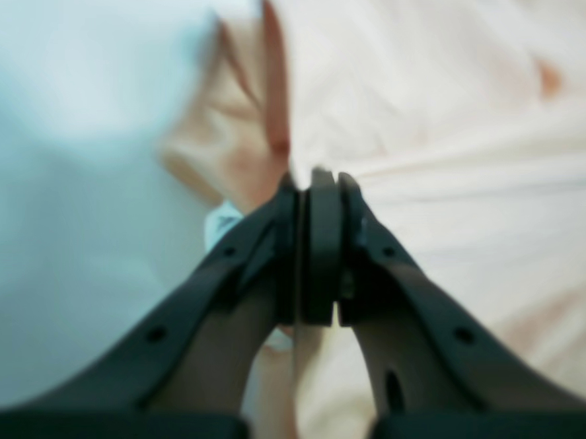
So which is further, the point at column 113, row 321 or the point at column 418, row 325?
the point at column 113, row 321
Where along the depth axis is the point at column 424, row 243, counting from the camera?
7.8 in
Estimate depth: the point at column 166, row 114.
8.9 in
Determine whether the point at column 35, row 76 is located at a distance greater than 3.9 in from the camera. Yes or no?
yes
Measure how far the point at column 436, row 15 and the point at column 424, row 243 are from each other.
5.3 in
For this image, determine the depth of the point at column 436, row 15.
8.1 in
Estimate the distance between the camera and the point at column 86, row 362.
9.0 in
